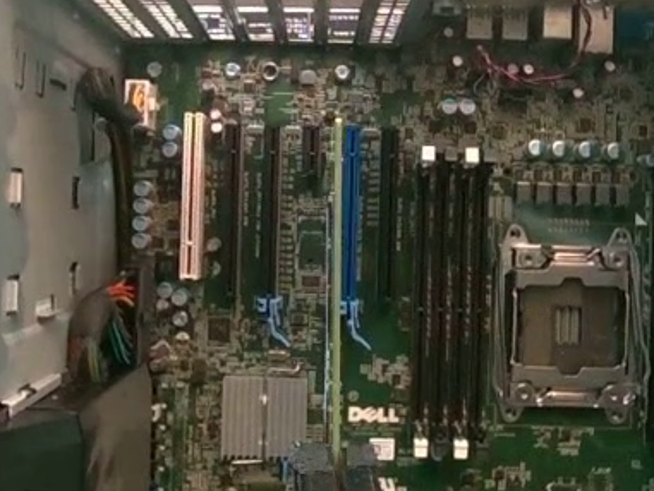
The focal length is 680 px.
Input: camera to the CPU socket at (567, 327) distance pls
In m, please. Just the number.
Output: 0.361
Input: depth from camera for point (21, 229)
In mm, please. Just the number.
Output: 243
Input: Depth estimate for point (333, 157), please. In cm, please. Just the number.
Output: 35.5
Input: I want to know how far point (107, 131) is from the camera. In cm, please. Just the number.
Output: 33.0
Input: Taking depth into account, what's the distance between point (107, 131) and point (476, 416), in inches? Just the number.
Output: 9.4
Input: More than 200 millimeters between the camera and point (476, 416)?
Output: Yep.
